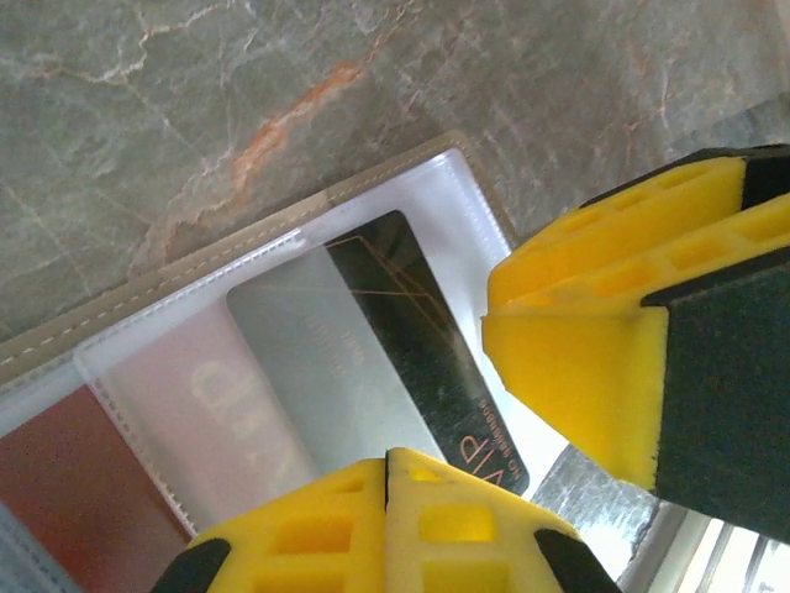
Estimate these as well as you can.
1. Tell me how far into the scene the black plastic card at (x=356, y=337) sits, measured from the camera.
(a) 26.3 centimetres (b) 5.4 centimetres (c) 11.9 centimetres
c
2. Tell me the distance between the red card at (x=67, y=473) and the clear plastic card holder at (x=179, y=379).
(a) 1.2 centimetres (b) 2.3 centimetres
b
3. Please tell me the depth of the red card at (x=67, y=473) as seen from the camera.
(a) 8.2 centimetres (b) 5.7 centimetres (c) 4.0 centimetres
a
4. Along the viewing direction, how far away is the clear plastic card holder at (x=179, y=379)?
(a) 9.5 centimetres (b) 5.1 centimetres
a
